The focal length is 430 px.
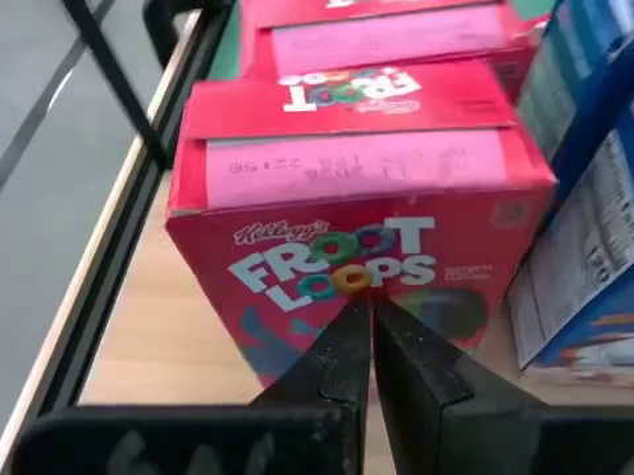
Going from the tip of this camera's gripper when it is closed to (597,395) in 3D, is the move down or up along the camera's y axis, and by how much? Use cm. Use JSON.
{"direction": "down", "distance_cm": 4.4}

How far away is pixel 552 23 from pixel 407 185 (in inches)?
3.98

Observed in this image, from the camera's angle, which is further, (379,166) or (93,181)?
(93,181)

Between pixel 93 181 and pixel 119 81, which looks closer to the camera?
pixel 119 81

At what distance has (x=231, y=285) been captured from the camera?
0.095 metres

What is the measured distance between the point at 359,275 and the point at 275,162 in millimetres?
32

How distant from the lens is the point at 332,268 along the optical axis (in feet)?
0.303

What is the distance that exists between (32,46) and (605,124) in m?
2.408

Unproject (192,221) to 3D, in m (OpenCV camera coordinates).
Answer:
(-0.022, -0.003, 0.078)

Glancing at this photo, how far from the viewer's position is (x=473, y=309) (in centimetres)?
10.9

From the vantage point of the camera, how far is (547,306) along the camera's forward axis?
148 mm

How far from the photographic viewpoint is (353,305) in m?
0.099

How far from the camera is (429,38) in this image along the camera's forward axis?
0.100 meters

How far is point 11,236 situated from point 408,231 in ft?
5.355

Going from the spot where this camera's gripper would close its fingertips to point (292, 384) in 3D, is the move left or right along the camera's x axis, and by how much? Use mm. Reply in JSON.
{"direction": "left", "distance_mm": 17}

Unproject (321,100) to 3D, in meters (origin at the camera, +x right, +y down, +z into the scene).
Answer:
(0.001, -0.029, 0.090)

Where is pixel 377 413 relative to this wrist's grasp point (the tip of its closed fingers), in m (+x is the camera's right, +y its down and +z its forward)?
(0.011, 0.051, 0.062)

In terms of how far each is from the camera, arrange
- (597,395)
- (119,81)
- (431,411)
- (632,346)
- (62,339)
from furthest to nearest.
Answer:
(62,339) → (119,81) → (597,395) → (632,346) → (431,411)

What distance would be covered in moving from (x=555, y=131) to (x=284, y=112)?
0.094 meters

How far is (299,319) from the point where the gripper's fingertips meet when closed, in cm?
1.8

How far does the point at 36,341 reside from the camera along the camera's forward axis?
3.876 feet

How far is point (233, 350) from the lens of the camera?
0.191 m

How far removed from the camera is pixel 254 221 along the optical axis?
0.079m

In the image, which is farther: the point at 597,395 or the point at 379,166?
the point at 597,395

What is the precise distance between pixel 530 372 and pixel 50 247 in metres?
1.491

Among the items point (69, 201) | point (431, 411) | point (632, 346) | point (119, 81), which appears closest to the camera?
point (431, 411)

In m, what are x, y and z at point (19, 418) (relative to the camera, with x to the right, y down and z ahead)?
(-0.148, 0.090, 0.214)
